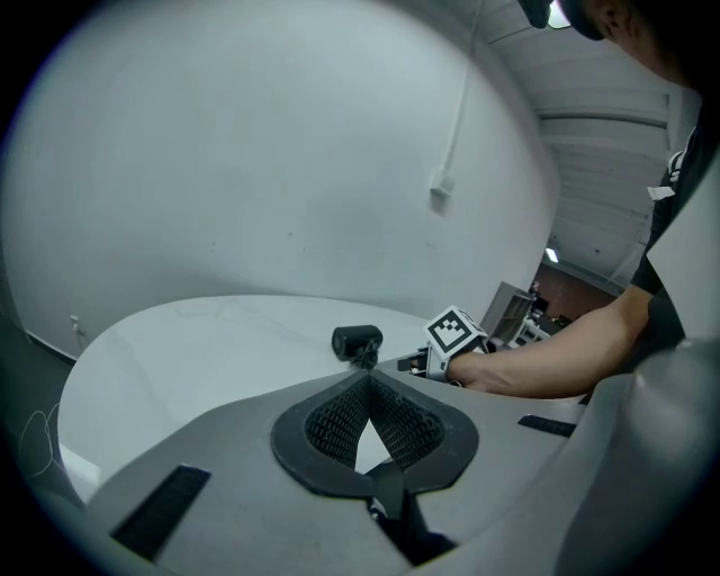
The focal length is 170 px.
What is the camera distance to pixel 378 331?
17.17 inches

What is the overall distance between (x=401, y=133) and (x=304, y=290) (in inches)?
27.47

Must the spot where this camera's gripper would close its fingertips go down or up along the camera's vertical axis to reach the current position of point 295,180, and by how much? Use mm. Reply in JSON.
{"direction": "up", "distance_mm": 388}

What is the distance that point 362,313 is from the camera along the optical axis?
2.162 feet

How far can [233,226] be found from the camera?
443 mm

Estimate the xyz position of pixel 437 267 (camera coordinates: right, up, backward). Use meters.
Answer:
(0.379, 0.102, -0.815)

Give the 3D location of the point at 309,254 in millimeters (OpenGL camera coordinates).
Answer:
(-183, 115, -575)

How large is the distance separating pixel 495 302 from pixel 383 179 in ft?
4.35

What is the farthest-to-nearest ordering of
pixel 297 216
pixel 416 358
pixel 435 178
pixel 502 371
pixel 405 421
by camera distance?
pixel 435 178, pixel 297 216, pixel 416 358, pixel 502 371, pixel 405 421

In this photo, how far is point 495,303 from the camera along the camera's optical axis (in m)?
1.20

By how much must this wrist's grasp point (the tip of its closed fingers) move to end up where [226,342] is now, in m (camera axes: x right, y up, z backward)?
(-0.323, -0.076, -0.215)

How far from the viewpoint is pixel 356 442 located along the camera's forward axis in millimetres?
85

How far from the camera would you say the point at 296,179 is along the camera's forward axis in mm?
459

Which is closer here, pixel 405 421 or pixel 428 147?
pixel 405 421

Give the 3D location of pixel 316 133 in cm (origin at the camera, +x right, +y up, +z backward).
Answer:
(-14.2, 48.3, -41.4)

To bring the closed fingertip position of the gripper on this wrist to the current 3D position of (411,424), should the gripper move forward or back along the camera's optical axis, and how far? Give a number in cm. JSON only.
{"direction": "back", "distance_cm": 4.2}

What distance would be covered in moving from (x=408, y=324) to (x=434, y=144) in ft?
2.51

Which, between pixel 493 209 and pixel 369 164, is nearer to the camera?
pixel 369 164

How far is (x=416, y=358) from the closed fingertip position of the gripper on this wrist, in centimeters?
19.0

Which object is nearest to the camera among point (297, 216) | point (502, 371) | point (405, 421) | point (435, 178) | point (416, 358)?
point (405, 421)

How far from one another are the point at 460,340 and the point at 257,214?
610 mm

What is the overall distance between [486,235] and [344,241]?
870 mm

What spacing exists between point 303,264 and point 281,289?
0.401ft

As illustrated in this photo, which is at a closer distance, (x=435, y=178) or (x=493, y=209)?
(x=435, y=178)

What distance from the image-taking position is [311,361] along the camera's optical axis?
0.37 m

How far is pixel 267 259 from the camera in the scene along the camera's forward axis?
1.726 feet

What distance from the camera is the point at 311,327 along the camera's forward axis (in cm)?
48.1
